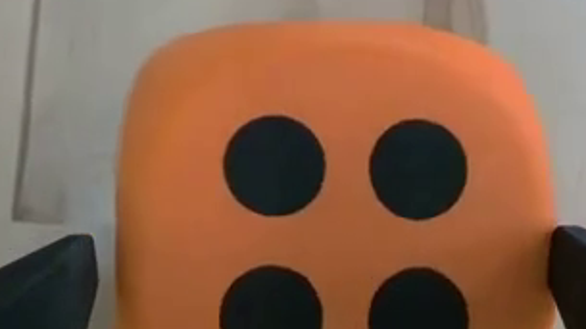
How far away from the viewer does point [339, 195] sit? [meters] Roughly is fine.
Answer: It's about 0.11 meters away.
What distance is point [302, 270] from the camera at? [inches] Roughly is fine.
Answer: 4 inches from the camera.
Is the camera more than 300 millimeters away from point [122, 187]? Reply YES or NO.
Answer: NO.
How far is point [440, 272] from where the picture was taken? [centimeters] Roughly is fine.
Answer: About 11 centimeters.
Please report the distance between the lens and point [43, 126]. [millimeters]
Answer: Close to 186 millimeters.
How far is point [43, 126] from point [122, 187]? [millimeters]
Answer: Roughly 90 millimeters.
